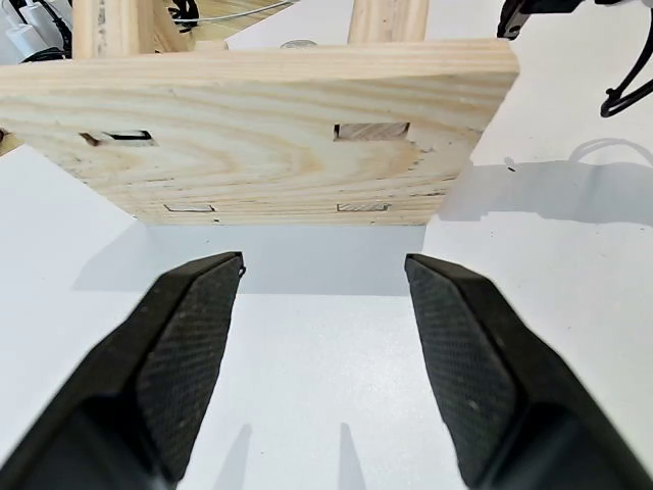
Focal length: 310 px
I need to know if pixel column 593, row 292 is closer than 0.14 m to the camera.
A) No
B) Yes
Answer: A
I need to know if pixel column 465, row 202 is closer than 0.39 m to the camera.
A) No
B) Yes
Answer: B
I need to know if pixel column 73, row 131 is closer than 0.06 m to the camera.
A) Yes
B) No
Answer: B
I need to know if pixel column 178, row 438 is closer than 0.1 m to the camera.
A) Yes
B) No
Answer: A
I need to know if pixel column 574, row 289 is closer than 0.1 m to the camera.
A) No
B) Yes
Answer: A
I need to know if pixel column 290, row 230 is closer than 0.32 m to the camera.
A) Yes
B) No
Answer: A
